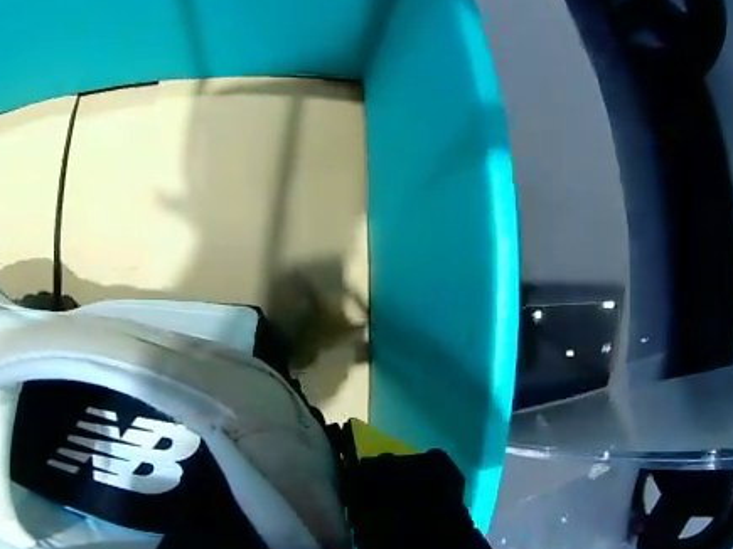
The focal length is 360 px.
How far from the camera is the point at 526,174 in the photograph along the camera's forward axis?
10.56 inches

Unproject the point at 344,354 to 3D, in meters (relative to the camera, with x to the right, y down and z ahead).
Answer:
(-0.013, 0.050, 0.219)

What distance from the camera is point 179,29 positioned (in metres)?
0.148

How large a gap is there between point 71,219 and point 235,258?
4.86 inches

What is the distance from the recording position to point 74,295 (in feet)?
0.578

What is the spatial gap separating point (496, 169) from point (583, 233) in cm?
24.9

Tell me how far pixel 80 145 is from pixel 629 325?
20.32 inches

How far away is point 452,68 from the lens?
0.360 feet

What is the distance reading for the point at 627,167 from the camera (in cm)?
31.3

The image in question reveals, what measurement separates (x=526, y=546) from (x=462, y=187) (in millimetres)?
375

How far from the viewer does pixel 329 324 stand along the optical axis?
218mm

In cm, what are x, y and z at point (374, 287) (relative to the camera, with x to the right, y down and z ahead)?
(0.5, 0.7, 21.1)

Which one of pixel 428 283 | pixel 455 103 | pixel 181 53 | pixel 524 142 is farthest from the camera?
pixel 524 142

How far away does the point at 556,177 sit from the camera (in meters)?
0.277

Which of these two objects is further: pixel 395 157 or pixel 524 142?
pixel 524 142

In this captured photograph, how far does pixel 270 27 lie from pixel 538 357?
304 millimetres

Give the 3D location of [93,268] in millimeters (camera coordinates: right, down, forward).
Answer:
(-174, -6, 180)

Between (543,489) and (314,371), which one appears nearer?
(314,371)

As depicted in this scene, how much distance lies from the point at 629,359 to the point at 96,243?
0.489 meters

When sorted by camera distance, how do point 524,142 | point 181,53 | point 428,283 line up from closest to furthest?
point 428,283, point 181,53, point 524,142

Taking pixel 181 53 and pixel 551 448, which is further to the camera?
pixel 551 448

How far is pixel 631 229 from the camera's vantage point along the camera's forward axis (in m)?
0.308

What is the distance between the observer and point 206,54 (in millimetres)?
177
